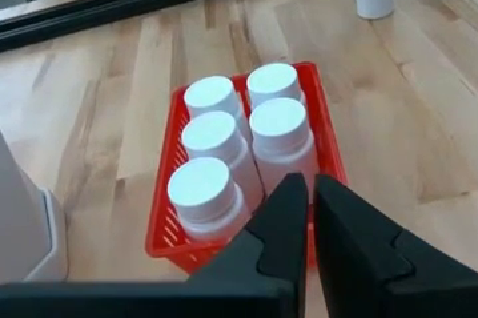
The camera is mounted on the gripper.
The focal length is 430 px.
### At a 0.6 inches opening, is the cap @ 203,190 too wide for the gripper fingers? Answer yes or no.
Yes

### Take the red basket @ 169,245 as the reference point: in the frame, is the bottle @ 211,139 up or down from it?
Up

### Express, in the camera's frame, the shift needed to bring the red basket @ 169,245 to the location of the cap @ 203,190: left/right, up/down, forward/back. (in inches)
Right by 0.8 inches, up by 1.3 inches and back by 0.5 inches

